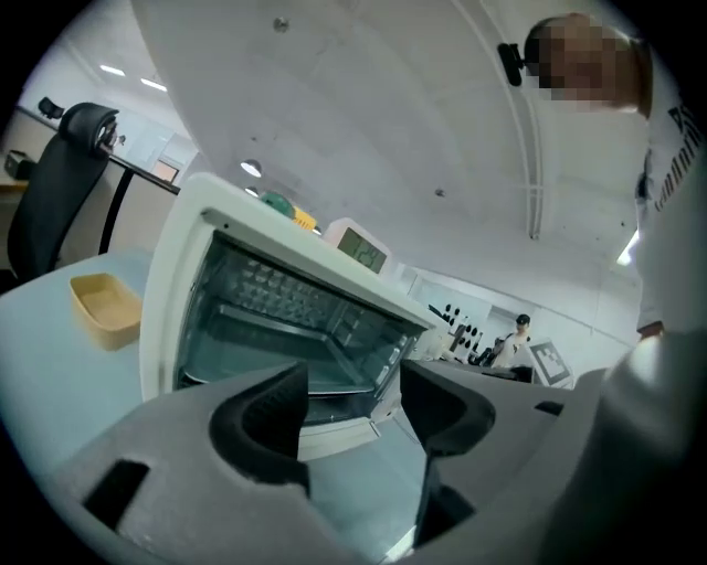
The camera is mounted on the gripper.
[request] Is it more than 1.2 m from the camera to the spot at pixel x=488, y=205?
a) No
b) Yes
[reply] b
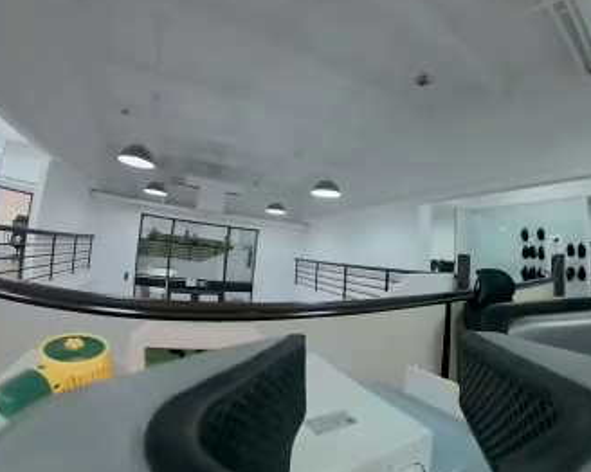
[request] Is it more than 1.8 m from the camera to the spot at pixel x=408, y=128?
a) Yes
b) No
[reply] a
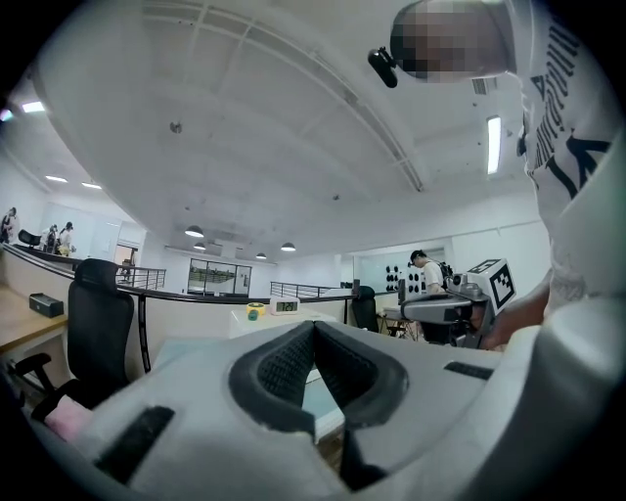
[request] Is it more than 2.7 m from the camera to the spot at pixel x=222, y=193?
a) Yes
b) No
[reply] a
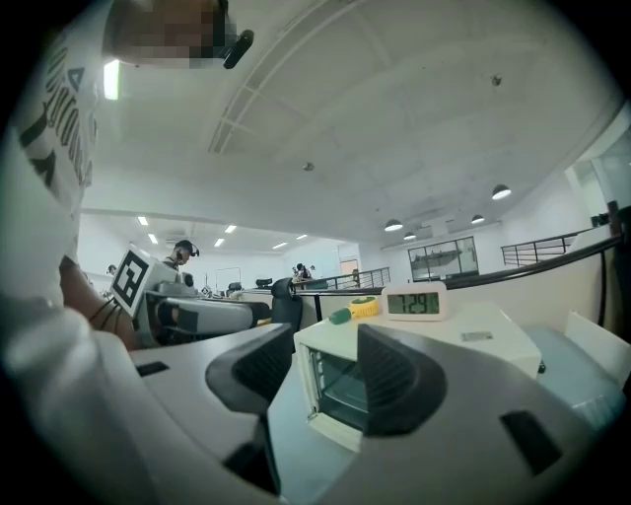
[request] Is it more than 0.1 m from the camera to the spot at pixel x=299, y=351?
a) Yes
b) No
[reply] a
